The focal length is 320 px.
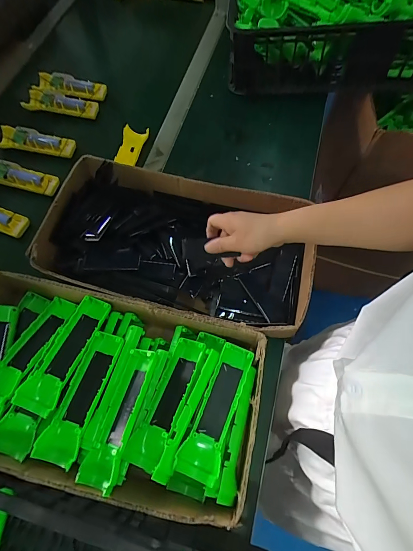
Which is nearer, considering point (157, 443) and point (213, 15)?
point (157, 443)

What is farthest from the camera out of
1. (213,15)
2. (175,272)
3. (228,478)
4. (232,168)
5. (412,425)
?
(213,15)

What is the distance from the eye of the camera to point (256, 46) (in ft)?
2.320

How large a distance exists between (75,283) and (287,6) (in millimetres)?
709

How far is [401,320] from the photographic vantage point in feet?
0.787

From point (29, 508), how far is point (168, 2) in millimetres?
1417

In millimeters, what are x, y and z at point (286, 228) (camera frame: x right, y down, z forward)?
(102, -60, 414)

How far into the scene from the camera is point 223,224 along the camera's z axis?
45.5 centimetres

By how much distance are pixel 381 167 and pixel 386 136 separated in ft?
0.244

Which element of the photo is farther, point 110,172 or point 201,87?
point 201,87

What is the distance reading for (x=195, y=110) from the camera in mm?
807

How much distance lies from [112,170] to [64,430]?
1.380 ft

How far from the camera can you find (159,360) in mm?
441

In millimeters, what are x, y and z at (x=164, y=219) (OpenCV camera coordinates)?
(-75, -102, 584)

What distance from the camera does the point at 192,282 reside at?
0.527 m

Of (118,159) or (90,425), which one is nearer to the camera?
(90,425)

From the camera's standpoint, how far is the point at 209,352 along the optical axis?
43.3 centimetres

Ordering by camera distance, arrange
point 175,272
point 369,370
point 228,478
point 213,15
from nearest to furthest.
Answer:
point 369,370, point 228,478, point 175,272, point 213,15

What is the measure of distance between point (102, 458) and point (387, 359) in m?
0.352

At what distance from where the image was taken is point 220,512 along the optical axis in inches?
14.35

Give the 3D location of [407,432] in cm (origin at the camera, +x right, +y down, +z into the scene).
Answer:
(11.3, 8.9, 18.3)

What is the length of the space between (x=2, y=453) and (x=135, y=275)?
28.8cm

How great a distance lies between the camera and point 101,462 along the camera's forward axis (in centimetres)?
39.7
